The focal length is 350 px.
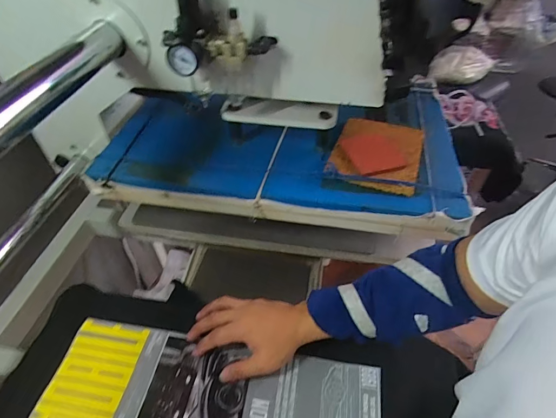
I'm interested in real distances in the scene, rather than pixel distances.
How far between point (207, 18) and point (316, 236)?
37.9 cm

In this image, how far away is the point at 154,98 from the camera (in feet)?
2.159

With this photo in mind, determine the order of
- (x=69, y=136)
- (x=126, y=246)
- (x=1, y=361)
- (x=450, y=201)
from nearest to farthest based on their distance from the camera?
(x=450, y=201) < (x=1, y=361) < (x=69, y=136) < (x=126, y=246)

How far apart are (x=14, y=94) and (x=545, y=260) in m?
0.711

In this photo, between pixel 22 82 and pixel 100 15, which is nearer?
pixel 100 15

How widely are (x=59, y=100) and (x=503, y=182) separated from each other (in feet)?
4.893

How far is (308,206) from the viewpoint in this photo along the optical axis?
52.7 centimetres

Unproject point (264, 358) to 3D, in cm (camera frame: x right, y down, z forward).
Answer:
(-1.7, 18.7, 43.3)

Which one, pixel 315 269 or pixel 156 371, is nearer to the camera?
pixel 156 371

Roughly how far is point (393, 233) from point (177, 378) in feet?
1.223

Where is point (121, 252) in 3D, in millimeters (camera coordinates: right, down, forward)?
(-530, 148, 1174)

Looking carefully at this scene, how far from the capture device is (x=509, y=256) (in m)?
0.296

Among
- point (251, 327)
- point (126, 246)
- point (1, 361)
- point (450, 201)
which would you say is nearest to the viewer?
point (251, 327)

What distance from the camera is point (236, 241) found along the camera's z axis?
65.7 centimetres

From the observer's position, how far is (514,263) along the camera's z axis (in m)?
0.292

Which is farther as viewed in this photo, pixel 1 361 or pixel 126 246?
pixel 126 246

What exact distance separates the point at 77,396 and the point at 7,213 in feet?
1.899

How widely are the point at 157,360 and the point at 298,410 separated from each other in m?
0.199

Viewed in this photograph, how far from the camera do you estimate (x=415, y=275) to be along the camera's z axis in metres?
0.400

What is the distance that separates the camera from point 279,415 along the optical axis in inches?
16.83

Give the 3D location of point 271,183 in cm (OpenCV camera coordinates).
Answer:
(-1.0, -4.0, 53.9)

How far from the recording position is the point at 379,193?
0.531 m

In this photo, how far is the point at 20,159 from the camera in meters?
0.810
